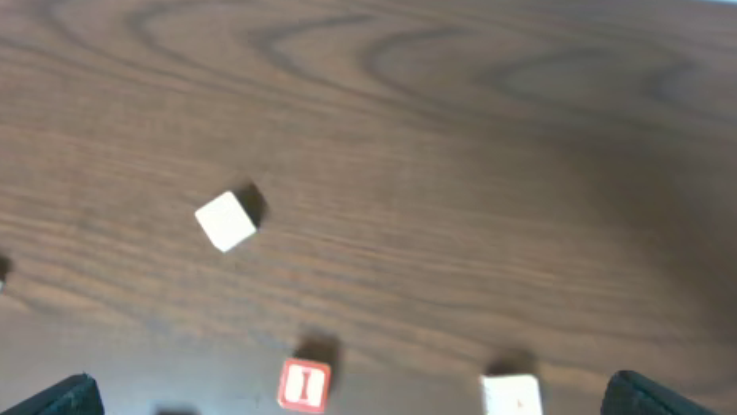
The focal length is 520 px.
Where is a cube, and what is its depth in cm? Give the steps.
Pixel: (513, 407)
Edge pixels: (485, 402), (540, 398)
Apparent span = √((540 - 485)² + (402 - 398)²) = 55 px
True span ≈ 3.7 cm
Depth = focal length × true span / apparent span = 520 × 3.7 / 55 = 35.0 cm
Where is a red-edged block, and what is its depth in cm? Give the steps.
Pixel: (305, 380)
Edge pixels: (300, 411), (308, 361)
Apparent span = √((308 - 300)² + (411 - 361)²) = 51 px
True span ≈ 3.3 cm
Depth = focal length × true span / apparent span = 520 × 3.3 / 51 = 33.6 cm
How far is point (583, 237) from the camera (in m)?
0.399
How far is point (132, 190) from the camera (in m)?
0.403
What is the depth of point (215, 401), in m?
0.372
